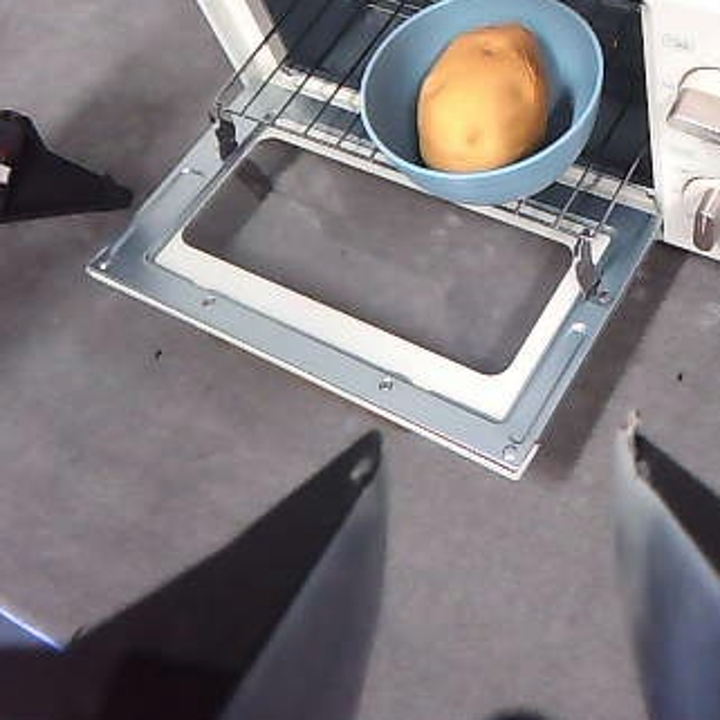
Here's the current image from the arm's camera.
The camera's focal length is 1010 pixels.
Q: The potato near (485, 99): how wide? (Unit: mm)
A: It measures about 63 mm.
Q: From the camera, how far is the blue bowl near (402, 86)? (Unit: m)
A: 0.514 m or so.
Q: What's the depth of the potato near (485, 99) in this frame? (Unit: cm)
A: It's roughly 47.3 cm from the lens.
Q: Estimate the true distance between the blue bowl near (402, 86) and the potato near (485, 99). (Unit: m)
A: Somewhere around 0.061 m.
